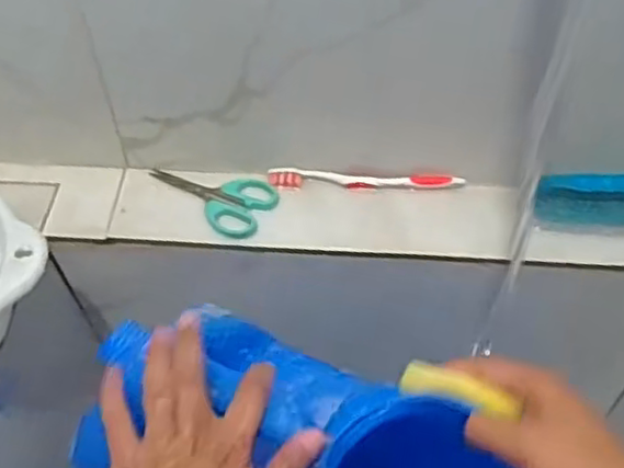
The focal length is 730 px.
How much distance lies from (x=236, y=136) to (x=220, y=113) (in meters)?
0.03

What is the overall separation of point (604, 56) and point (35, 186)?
502mm

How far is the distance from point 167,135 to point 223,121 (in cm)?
5.7

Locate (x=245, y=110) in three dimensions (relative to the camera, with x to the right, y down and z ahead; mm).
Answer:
(-57, -106, 629)

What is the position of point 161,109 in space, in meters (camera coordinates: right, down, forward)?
(-0.130, -0.108, 0.645)

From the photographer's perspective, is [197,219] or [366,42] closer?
[366,42]

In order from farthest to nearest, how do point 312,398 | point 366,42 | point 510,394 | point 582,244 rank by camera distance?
1. point 582,244
2. point 366,42
3. point 312,398
4. point 510,394

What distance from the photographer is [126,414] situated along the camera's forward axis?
41.9 cm

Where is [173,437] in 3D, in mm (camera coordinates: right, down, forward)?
(-77, 114, 413)

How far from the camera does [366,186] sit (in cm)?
67.3

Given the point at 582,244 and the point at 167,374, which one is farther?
the point at 582,244

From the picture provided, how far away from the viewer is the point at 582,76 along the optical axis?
22.10 inches

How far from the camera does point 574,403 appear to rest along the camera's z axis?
38.3 cm

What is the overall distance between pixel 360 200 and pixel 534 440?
0.32m

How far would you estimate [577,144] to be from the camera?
0.60m

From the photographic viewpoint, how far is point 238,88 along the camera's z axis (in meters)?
0.61

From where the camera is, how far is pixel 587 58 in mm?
552

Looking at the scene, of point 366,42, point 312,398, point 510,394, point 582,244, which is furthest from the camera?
point 582,244

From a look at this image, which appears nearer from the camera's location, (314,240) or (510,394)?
(510,394)

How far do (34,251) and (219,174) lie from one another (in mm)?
206

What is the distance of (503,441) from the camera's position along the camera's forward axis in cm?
38.1

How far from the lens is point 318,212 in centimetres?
65.5

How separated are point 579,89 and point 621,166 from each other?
0.302 ft
